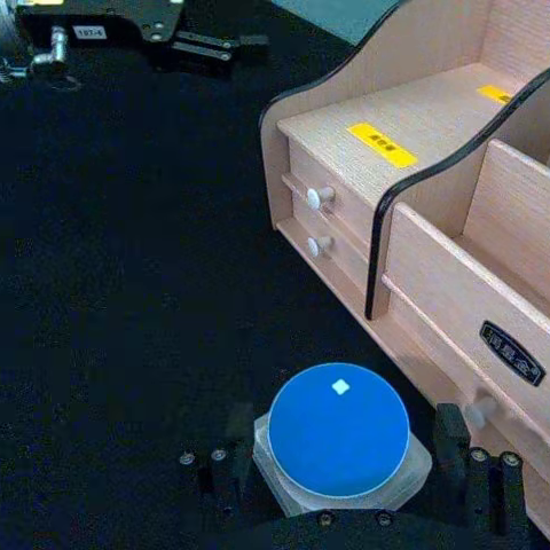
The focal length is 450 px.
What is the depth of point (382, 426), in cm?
16.8
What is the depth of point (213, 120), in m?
0.446
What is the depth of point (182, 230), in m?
0.331
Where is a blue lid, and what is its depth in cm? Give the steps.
Pixel: (338, 424)
Endpoints: (268, 430), (409, 430)
Size in the image = 409 − 268 = 141 px
Physical size ≈ 5.2 cm
Depth = focal length × physical size / size in the image = 450 × 5.2 / 141 = 16.6 cm
